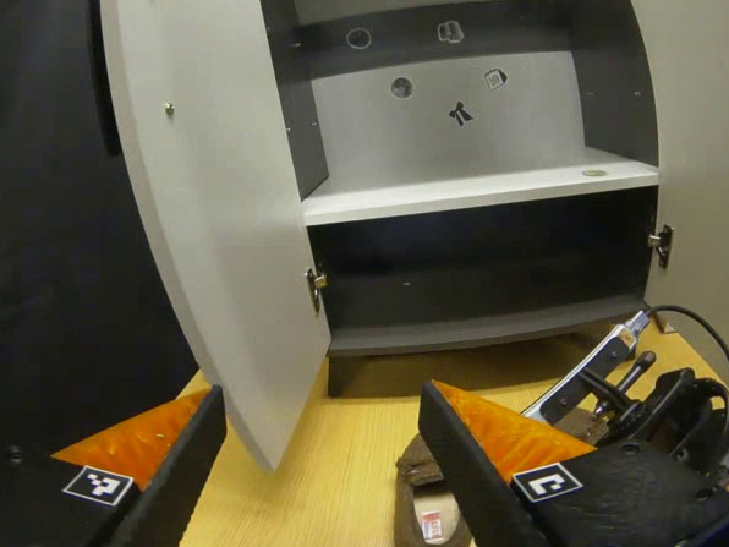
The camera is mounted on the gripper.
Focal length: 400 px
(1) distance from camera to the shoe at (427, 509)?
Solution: Roughly 330 millimetres.
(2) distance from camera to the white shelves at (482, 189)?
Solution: Roughly 432 millimetres.
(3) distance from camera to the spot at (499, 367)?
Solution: Roughly 582 millimetres.
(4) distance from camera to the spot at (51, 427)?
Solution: Roughly 546 millimetres.
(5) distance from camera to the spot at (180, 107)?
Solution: Roughly 206 millimetres.
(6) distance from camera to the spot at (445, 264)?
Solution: Roughly 675 millimetres.
